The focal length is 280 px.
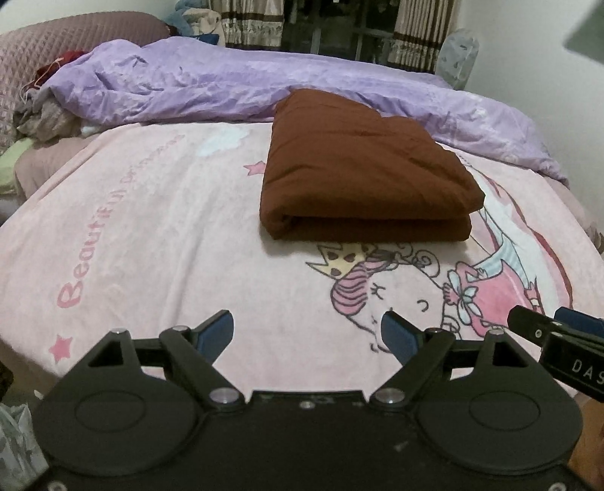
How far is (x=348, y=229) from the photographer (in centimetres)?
34.2

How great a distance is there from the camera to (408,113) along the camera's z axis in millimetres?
668

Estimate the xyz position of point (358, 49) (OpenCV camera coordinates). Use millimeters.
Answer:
(633, -2487, 2864)

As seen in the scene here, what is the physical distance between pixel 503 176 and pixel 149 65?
1223 millimetres

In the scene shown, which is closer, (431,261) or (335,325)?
(335,325)

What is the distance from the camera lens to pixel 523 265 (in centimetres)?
36.1

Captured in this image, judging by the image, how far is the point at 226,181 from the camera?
0.432m

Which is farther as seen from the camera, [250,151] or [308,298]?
[250,151]

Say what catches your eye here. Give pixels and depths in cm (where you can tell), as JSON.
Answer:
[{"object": "crumpled purple duvet", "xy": [234, 87], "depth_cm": 66.7}, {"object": "brown garment", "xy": [362, 174], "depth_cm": 31.5}, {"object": "quilted mauve headboard", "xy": [57, 42]}, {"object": "pink cartoon blanket", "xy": [151, 227], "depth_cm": 33.8}]

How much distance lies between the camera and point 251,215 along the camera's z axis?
376 millimetres

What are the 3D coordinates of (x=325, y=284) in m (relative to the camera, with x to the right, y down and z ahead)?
(0.018, 0.041, 0.305)

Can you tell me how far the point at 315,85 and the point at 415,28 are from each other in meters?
2.156

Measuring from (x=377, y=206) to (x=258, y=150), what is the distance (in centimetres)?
30.6

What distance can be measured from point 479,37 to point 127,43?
2588mm

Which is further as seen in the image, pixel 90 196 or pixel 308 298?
pixel 90 196

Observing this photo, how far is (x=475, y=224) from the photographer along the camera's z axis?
42.3 cm

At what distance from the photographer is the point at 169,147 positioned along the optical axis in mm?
511

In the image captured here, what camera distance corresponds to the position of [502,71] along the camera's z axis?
144.7 cm
